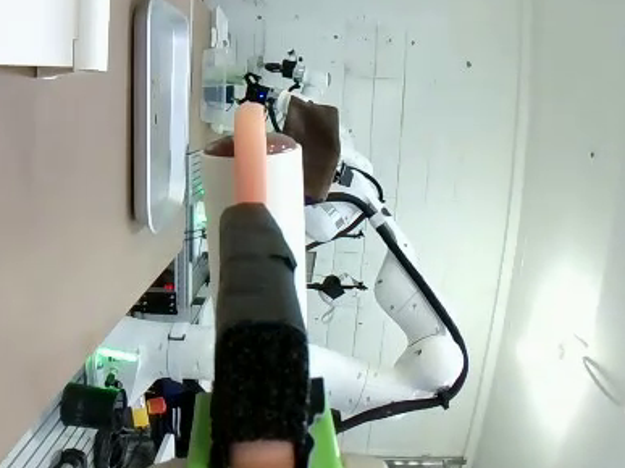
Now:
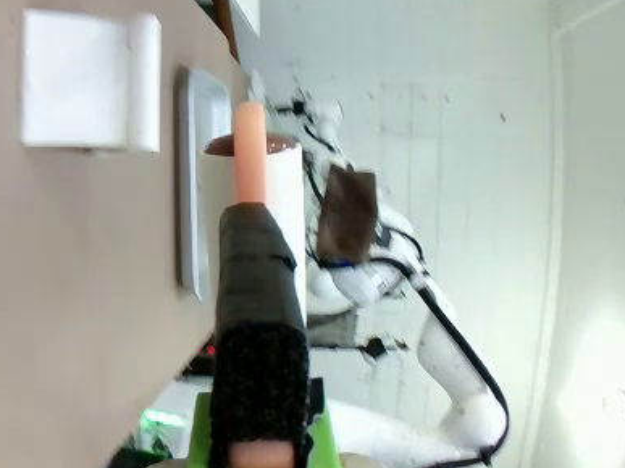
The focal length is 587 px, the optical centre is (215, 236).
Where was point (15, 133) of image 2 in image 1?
out of view
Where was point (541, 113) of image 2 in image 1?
[508, 61]
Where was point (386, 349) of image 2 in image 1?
[343, 288]
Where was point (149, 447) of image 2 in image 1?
[102, 384]
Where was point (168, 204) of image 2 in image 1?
[123, 134]
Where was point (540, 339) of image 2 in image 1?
[499, 285]
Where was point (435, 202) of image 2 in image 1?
[397, 144]
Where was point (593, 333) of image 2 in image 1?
[553, 282]
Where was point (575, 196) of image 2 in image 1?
[539, 145]
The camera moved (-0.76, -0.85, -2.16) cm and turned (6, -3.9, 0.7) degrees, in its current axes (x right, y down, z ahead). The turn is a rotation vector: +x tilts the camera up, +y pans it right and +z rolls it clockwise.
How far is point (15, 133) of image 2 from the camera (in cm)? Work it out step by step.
Same point in image 1: out of view, so can't triangulate
Depth by eye: about 41.8 cm
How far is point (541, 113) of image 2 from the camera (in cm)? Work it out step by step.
Same point in image 1: (508, 61)
Lens distortion: too large to triangulate
Depth by eye: about 350.6 cm
